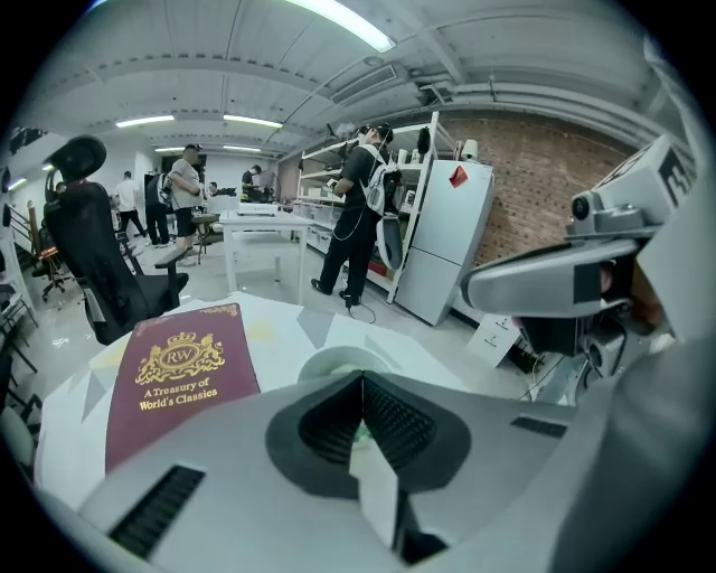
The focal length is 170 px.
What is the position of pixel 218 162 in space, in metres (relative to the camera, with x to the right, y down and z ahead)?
(-4.445, -4.018, 3.748)

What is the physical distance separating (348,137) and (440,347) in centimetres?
304.7

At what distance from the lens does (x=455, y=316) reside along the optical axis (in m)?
1.863

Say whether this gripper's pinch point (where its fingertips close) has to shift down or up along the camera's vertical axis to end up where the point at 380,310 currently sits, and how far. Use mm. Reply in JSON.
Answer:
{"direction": "down", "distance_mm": 190}

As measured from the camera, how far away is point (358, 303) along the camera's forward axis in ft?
5.759

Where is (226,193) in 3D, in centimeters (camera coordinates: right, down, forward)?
(-353.9, -257.0, 354.3)

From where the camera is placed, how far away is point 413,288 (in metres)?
1.680

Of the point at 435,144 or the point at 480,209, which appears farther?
the point at 435,144

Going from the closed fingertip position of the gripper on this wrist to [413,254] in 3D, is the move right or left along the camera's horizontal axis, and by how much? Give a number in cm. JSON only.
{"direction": "right", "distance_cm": 54.9}

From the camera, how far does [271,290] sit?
5.610 ft

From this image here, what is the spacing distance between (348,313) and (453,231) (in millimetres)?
1205

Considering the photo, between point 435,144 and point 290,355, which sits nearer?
point 290,355

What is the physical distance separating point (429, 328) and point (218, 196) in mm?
3197

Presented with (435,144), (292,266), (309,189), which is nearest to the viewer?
(435,144)

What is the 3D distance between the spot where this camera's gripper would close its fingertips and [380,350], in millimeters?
161

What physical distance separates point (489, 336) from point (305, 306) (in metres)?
1.695

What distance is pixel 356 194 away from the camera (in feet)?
4.071

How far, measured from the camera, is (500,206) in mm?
1332

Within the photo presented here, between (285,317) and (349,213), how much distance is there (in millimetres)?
1243

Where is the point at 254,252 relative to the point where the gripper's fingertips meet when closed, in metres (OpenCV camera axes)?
(-0.701, -0.292, 0.915)

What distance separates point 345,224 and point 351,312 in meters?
0.830

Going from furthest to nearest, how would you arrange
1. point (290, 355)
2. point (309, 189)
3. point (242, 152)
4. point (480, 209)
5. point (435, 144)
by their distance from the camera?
point (242, 152)
point (309, 189)
point (435, 144)
point (480, 209)
point (290, 355)

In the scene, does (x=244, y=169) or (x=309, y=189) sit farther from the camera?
(x=244, y=169)

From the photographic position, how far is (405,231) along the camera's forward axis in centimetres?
181.0

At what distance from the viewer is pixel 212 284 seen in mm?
1545

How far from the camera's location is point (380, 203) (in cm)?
124.9

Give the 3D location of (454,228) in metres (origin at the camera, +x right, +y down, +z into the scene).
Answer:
(0.816, -0.492, 1.255)
